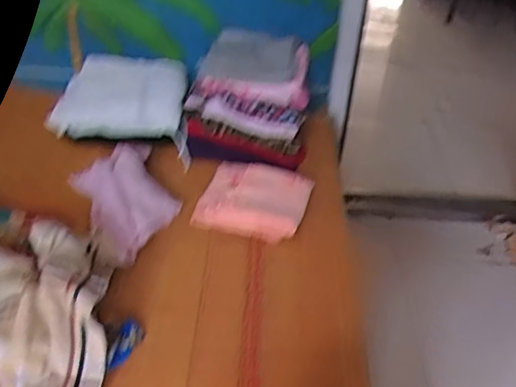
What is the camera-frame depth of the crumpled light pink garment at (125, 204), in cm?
92.3
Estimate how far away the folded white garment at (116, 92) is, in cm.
105.0
